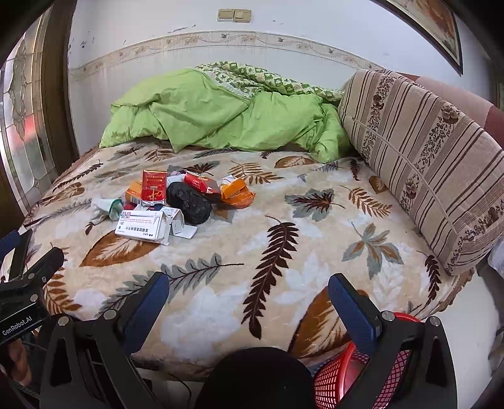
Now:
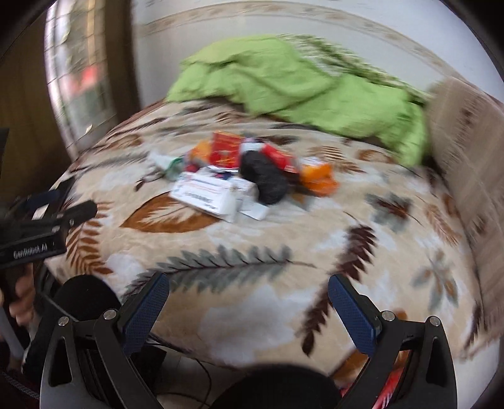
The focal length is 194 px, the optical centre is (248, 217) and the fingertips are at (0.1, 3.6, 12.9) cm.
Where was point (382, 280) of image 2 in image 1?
[310, 262]
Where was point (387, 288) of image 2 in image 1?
[317, 268]
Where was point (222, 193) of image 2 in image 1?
[156, 222]
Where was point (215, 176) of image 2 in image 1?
[148, 209]
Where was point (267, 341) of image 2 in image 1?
[220, 332]
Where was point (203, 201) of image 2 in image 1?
[142, 231]
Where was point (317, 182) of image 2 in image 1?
[235, 196]
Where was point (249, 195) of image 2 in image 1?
[177, 219]
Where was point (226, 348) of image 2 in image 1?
[189, 347]
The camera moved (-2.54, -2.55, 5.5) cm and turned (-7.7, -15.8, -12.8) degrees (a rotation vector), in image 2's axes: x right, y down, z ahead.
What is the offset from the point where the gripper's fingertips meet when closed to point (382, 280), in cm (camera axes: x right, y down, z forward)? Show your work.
In image 1: (310, 262)
Lens distortion: too large to triangulate
Depth by eye ≈ 22.0 cm
Right of the camera ≈ 19.3 cm
Down from the camera ≈ 9.2 cm
From the fingertips = (right, down, depth) - fingertips = (19.3, 9.2, 22.0) - (0.1, 3.6, 12.9) = (19.2, 5.6, 9.1) cm
Between the fingers? no
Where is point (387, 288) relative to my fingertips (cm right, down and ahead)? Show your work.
In image 1: (317, 268)
Lens distortion: too large to triangulate
Depth by eye ≈ 21.0 cm
Right of the camera ≈ 19.9 cm
Down from the camera ≈ 10.3 cm
From the fingertips = (right, down, depth) - fingertips = (19.9, 10.3, 21.0) - (0.1, 3.6, 12.9) = (19.8, 6.7, 8.1) cm
Between the fingers? no
